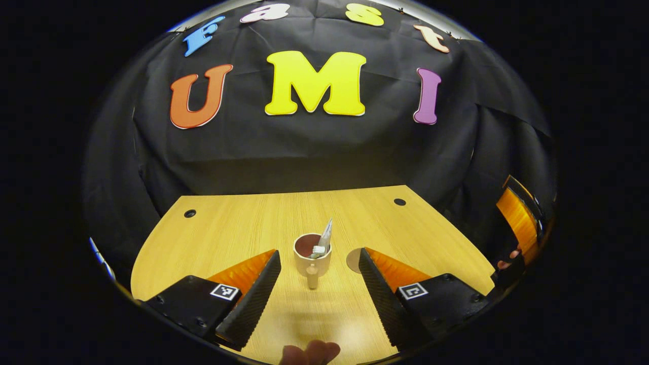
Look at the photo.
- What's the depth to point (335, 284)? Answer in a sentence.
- From the viewpoint of this photo, point (335, 284) is 273 millimeters away.
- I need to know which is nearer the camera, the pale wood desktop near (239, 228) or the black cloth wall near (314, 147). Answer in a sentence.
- Comparing how far the pale wood desktop near (239, 228) and the black cloth wall near (314, 147) are from the camera, the nearer is the pale wood desktop.
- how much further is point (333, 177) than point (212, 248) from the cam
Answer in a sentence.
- The front-to-back separation from point (212, 248) back to point (333, 177) is 290 millimeters.
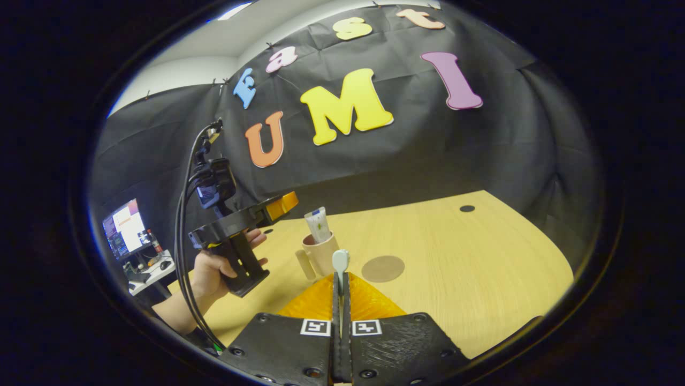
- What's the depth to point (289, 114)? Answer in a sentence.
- From the viewpoint of this photo, point (289, 114) is 717 millimeters away.
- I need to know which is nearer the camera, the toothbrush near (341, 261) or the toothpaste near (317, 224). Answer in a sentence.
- Comparing how far the toothbrush near (341, 261) and the toothpaste near (317, 224) are from the camera, the nearer is the toothbrush.
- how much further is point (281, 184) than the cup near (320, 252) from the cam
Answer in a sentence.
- The front-to-back separation from the cup near (320, 252) back to point (281, 184) is 506 millimeters.
